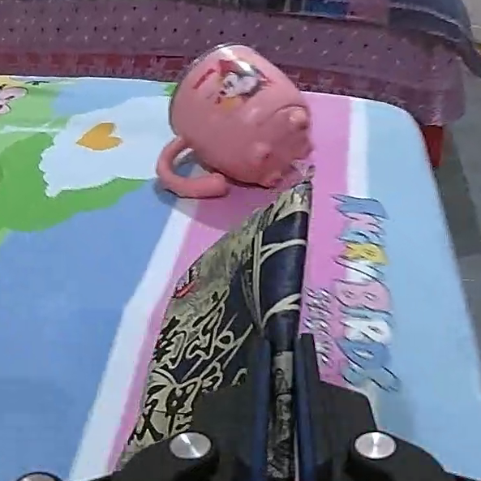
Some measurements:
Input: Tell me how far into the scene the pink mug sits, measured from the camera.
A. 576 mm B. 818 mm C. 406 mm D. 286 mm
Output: D
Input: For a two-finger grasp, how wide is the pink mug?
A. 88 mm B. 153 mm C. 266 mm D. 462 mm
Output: A
